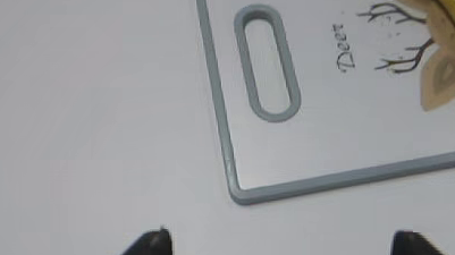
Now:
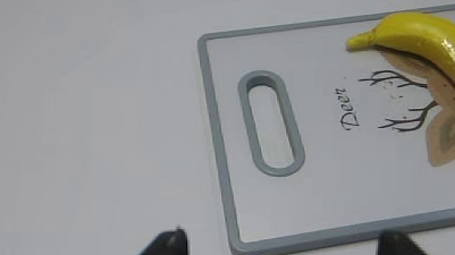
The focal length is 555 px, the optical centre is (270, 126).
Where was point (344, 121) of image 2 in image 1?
[340, 62]
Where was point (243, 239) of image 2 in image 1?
[242, 186]
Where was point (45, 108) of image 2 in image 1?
[40, 46]
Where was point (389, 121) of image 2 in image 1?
[385, 62]
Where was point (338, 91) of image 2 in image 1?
[335, 27]
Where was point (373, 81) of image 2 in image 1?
[371, 15]
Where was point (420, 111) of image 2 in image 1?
[416, 50]
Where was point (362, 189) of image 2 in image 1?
[356, 135]
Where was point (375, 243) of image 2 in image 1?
[365, 187]
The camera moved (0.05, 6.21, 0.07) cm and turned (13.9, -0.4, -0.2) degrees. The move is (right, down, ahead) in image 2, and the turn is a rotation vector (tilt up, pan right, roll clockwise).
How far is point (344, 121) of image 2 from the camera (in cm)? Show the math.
Match in image 1: (340, 62)
Lens distortion: small
With the camera's turn undone = (340, 62) rotated by (-13.9, 0.4, 0.2) degrees = (344, 198)
Disparity in y = 198 - 121 = 77 px
Pixels from centre = 198 - 126 = 72 px
Depth = (focal length × move down - pixels from centre × move ahead) / disparity = (555 × 6.21 - 72 × 0.07) / 77 = (3446.55 - 5.04) / 77 = 3441.51 / 77 = 44.7 cm
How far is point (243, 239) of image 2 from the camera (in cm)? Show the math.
Match in image 1: (242, 186)
Lens distortion: small
With the camera's turn undone = (242, 186) rotated by (-13.9, 0.4, 0.2) degrees = (244, 329)
Disparity in y = 329 - 239 = 90 px
Pixels from centre = 329 - 126 = 203 px
Depth = (focal length × move down - pixels from centre × move ahead) / disparity = (555 × 6.21 - 203 × 0.07) / 90 = (3446.55 - 14.21) / 90 = 3432.34 / 90 = 38.1 cm
